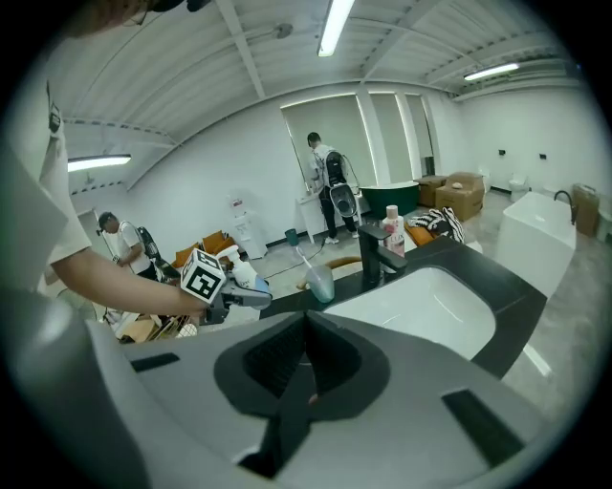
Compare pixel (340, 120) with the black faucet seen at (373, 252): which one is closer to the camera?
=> the black faucet seen at (373, 252)
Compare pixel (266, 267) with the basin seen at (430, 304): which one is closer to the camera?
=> the basin seen at (430, 304)
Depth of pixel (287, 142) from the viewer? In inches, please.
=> 88.7 in
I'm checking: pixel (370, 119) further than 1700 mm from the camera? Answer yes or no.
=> yes
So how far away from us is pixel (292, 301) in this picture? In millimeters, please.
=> 467 mm
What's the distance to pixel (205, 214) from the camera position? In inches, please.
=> 99.5 in
